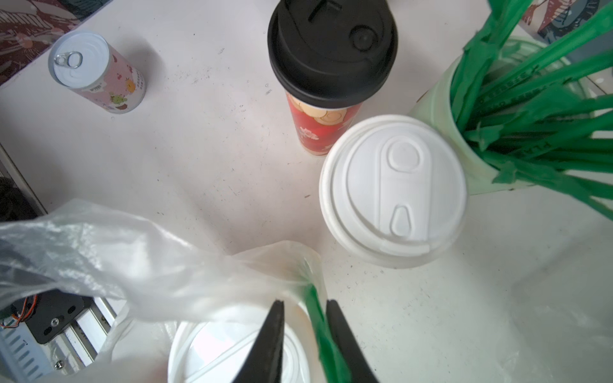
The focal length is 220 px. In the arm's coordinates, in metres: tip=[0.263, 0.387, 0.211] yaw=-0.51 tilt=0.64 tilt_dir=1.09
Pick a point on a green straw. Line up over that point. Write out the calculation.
Green straw: at (320, 327)
Where the gripper would land: (309, 257)
Gap right in the image: about 0.006 m
Gap up in the image: about -0.003 m
Image right, in the arm's axes = (cos(yaw), sin(yaw)) = (cos(-0.51), sin(-0.51)) = (0.873, -0.488)
Image up, in the arm's axes = (-sin(yaw), cos(yaw)) = (0.488, 0.873)
Move = gap right * image right + gap up * image up = 0.006 * (0.873, -0.488) + (-0.003) * (0.488, 0.873) = (0.004, -0.006) m
Target = tip + move = (0.263, 0.387) + (0.004, -0.006) = (0.267, 0.381) m
Length of the move = sqrt(0.004^2 + (-0.006)^2) = 0.007 m
Lined up before moving (within 0.02 m)? 0.007 < 0.02, so yes
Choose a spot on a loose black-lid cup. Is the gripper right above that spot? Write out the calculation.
Loose black-lid cup: at (332, 49)
Where the gripper would land: (309, 257)
Gap right in the image: about 0.014 m
Gap up in the image: about 0.135 m
Image right, in the arm's axes = (cos(yaw), sin(yaw)) = (cos(-0.51), sin(-0.51)) = (0.873, -0.488)
Image up, in the arm's axes = (-sin(yaw), cos(yaw)) = (0.488, 0.873)
Move = gap right * image right + gap up * image up = 0.014 * (0.873, -0.488) + 0.135 * (0.488, 0.873) = (0.078, 0.111) m
Target = tip + move = (0.263, 0.387) + (0.078, 0.111) = (0.341, 0.498) m
Length of the move = sqrt(0.078^2 + 0.111^2) = 0.136 m
Lined up (within 0.02 m)? 0.136 >= 0.02, so no
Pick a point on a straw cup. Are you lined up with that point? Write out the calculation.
Straw cup: at (441, 109)
Where the gripper would land: (309, 257)
Gap right in the image: about 0.098 m
Gap up in the image: about 0.118 m
Image right, in the arm's axes = (cos(yaw), sin(yaw)) = (cos(-0.51), sin(-0.51)) = (0.873, -0.488)
Image up, in the arm's axes = (-sin(yaw), cos(yaw)) = (0.488, 0.873)
Move = gap right * image right + gap up * image up = 0.098 * (0.873, -0.488) + 0.118 * (0.488, 0.873) = (0.143, 0.055) m
Target = tip + move = (0.263, 0.387) + (0.143, 0.055) = (0.406, 0.442) m
Length of the move = sqrt(0.143^2 + 0.055^2) = 0.153 m
Lined up (within 0.02 m)? 0.153 >= 0.02, so no
